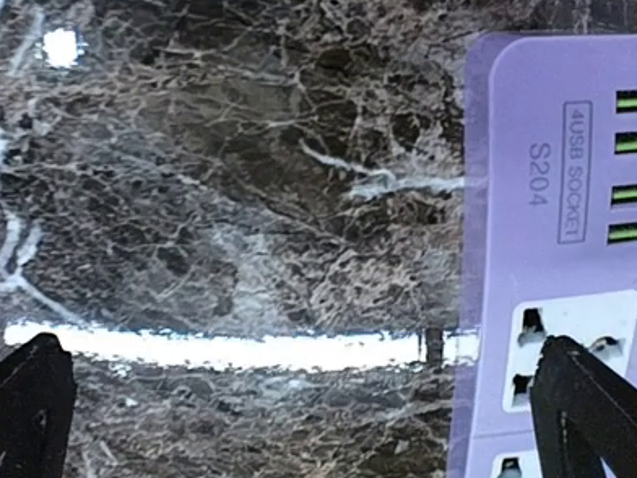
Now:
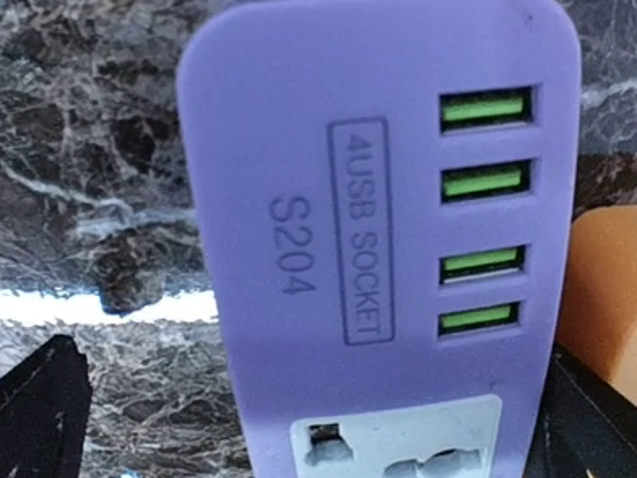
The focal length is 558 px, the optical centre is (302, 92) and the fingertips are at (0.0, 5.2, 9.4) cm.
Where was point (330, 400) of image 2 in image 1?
[543, 285]
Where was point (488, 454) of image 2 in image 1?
[628, 343]
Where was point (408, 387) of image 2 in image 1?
[588, 279]
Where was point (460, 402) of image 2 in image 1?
[616, 294]
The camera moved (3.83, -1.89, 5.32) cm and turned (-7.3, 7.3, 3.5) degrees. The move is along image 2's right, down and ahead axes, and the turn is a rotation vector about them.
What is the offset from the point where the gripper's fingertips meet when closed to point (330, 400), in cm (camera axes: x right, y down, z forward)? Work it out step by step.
Same point in image 1: (543, 285)
Lens distortion: large, but it has little effect on this depth
Corrected for the turn = (543, 285) rotated by (7.3, -7.3, -3.5) degrees = (465, 190)
Parallax in y = 190 - 400 = -210 px
Pixels from centre = 190 - 92 = 98 px
Depth = (focal length * move down - pixels from centre * move ahead) / parallax = (558 * (-1.89) - 98 * 5.32) / (-210) = (-1054.62 - 521.36) / (-210) = -1575.98 / (-210) = 7.5 cm
Right of the camera ≈ 0.4 cm
Down from the camera ≈ 4.6 cm
Offset = (right, down, depth) - fingertips = (0.4, 4.6, 7.5) - (0.0, 5.2, 9.4) = (0.4, -0.6, -1.9) cm
Between the fingers? maybe
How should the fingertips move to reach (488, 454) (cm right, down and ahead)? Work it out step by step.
Same point in image 1: (628, 343)
Lens distortion: large, but it has little effect on this depth
Corrected for the turn = (628, 343) rotated by (7.3, -7.3, -3.5) degrees = (538, 233)
Parallax in y = 233 - 454 = -221 px
Pixels from centre = 233 - 92 = 141 px
Depth = (focal length * move down - pixels from centre * move ahead) / parallax = (558 * (-1.89) - 141 * 5.32) / (-221) = (-1054.62 - 750.12) / (-221) = -1804.74 / (-221) = 8.2 cm
Right of the camera ≈ 3.3 cm
Down from the camera ≈ 6.4 cm
Offset = (right, down, depth) - fingertips = (3.3, 6.4, 8.2) - (0.0, 5.2, 9.4) = (3.3, 1.2, -1.2) cm
Between the fingers? maybe
